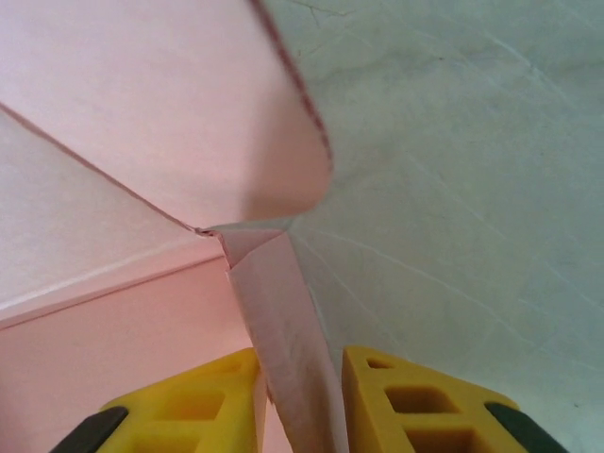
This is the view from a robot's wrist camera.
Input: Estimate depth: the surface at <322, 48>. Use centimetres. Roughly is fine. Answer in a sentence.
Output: The depth of the surface at <322, 48> is 10 centimetres.
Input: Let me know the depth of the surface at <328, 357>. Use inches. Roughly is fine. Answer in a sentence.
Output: Measured from the camera, the surface at <328, 357> is 4 inches away.
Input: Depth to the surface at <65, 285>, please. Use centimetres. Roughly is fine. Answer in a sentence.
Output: Relative to the camera, the surface at <65, 285> sits at a depth of 13 centimetres.
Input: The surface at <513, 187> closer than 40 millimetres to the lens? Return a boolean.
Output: False
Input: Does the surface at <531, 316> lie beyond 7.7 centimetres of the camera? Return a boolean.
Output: True
